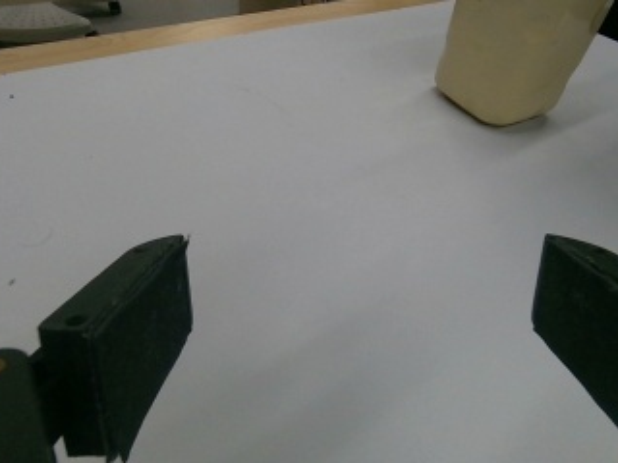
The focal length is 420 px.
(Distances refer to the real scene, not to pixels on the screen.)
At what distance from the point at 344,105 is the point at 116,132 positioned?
16.4cm

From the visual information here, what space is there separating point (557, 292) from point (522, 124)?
0.281 metres

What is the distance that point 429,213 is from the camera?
0.244 metres

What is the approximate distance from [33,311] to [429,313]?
0.176 metres

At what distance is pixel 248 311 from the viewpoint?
0.189 metres

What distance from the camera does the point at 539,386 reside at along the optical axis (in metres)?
0.174

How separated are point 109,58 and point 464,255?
0.315 m

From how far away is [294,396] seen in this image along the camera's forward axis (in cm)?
16.4

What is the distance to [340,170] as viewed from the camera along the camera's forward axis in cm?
26.5

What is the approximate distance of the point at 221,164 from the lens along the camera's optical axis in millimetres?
260

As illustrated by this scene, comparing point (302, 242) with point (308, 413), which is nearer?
point (308, 413)

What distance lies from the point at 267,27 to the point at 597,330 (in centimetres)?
45.6

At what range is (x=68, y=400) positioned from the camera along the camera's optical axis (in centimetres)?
6.4

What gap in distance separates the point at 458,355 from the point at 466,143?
17.4 centimetres

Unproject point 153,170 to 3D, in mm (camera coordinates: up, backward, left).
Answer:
(36, -251, 93)

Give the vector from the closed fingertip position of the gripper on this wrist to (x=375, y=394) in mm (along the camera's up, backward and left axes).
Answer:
(-59, -55, -14)

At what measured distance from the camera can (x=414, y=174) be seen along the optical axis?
26.8cm

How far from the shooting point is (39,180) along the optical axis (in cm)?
23.8

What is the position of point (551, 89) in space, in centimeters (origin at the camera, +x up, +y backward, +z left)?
(10.5, -30.4, -18.0)

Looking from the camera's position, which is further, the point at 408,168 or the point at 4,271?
the point at 408,168

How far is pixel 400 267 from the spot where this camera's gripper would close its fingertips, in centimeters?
10.9

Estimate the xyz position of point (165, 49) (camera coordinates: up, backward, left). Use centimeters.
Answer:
(15.8, -36.3, 12.4)

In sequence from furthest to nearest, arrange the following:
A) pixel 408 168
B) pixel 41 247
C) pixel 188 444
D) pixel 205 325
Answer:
pixel 408 168
pixel 41 247
pixel 205 325
pixel 188 444

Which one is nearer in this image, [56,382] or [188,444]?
[56,382]

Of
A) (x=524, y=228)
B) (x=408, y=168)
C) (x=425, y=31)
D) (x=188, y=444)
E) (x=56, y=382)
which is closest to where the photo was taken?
(x=56, y=382)

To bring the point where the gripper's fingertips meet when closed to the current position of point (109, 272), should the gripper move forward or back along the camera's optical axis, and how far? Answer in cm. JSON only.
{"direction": "back", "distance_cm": 3.3}

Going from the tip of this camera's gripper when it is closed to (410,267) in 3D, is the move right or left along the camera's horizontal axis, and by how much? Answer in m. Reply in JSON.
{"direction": "right", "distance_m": 0.040}
